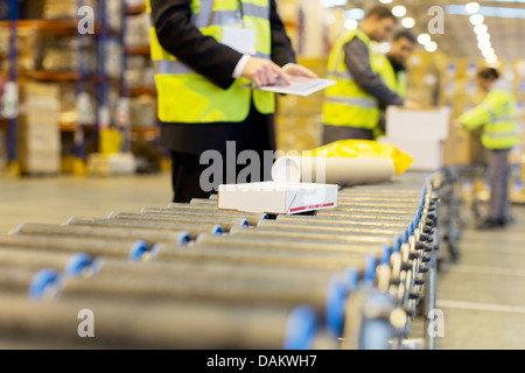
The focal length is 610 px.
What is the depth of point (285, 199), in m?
1.266
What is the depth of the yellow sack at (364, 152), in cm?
224.9
